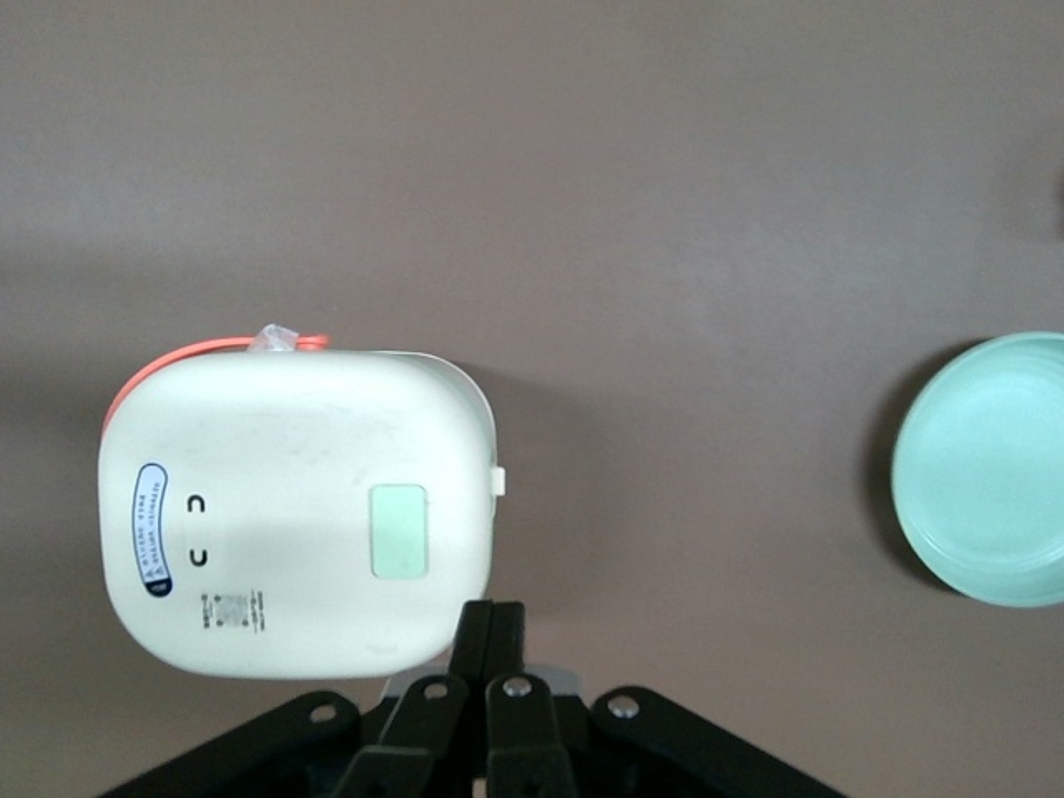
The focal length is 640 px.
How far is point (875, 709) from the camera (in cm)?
50.0
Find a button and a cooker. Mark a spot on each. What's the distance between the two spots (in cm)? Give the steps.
Button: at (399, 532), depth ≈ 29.7 cm
Cooker: at (300, 517), depth ≈ 29.5 cm
Difference in the image plane ≈ 4.6 cm
Depth difference = 29.7 - 29.5 = 0.2 cm
Straight-line distance = sqrt(difference in the image plane^2 + depth difference^2) = sqrt(4.6^2 + 0.2^2) = 4.6 cm
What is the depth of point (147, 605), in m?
0.300
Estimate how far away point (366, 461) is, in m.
0.293
